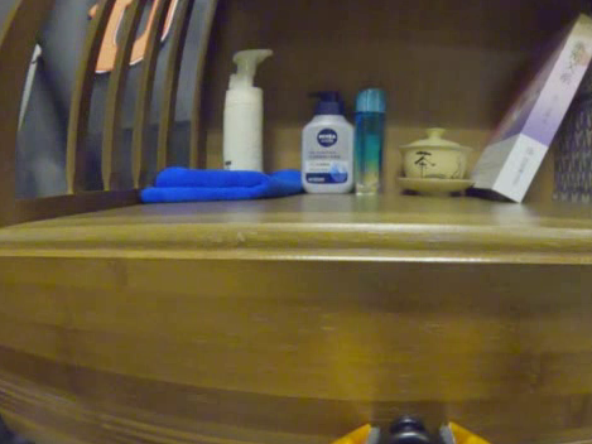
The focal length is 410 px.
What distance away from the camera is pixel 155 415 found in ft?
0.55

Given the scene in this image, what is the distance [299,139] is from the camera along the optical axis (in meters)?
0.54

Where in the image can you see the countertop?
(399, 232)

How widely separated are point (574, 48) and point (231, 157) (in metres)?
0.38

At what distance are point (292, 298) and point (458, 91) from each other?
1.501 ft

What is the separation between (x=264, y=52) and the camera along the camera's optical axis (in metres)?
0.46

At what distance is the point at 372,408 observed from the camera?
0.14 m

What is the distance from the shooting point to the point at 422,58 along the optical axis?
490 mm

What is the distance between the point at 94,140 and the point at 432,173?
0.35 metres

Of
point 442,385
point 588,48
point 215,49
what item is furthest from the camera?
point 215,49

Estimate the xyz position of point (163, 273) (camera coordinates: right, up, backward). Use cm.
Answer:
(-5.2, -2.0, -15.3)

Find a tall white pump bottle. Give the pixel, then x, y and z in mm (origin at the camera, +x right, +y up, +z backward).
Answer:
[242, 115], at (-66, 140, -461)

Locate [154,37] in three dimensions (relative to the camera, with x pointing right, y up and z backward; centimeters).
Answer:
(-17.4, 23.9, -40.4)

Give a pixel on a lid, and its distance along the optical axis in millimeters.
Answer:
(437,141), 431 millimeters

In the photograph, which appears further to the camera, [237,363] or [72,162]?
[72,162]

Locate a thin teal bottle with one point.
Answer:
(369, 139)

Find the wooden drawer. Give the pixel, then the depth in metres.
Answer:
[399,350], 0.134 metres

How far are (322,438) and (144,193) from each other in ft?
1.11

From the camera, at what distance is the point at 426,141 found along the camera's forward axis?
0.44 metres

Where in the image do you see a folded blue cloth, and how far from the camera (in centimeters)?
(217, 183), 40.6 centimeters

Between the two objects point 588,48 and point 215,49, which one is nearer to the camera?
point 588,48

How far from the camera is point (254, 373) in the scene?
149 mm

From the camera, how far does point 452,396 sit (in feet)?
0.43
